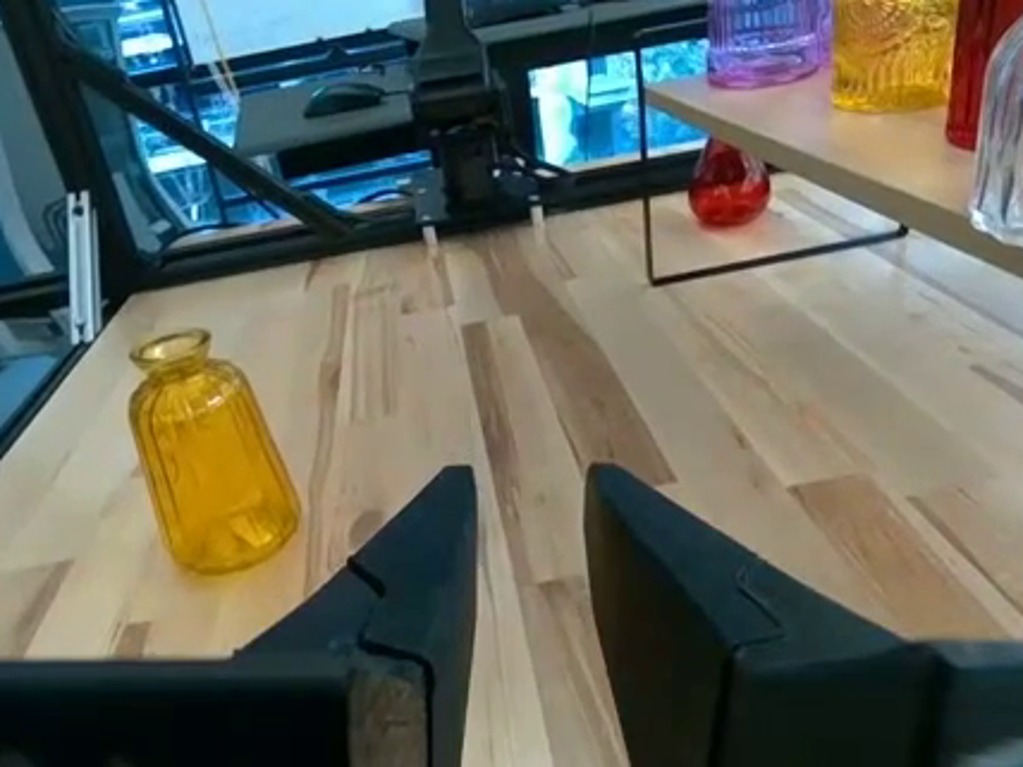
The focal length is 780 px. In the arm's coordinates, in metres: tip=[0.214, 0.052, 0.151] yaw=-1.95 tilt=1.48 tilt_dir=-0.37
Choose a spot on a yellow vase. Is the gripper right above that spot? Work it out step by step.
Yellow vase: at (216, 474)
Where the gripper would land: below the picture
Error right in the picture ≈ -0.141 m
Error up in the picture ≈ 0.206 m
Picture right, in the arm's axes = (cos(yaw), sin(yaw)) = (cos(-1.95), sin(-1.95)) = (-0.370, -0.929)
Picture up, in the arm's axes = (-sin(yaw), cos(yaw)) = (0.929, -0.370)
Move = error right · picture right + error up · picture up = -0.141 · (-0.370, -0.929) + 0.206 · (0.929, -0.370) = (0.244, 0.055) m
New position = tip + move = (0.214, 0.052) + (0.244, 0.055) = (0.458, 0.107) m
Length of the move = √(0.244² + 0.055²) = 0.250 m
Lined up (within 0.02 m)? 0.250 ≥ 0.02, so no
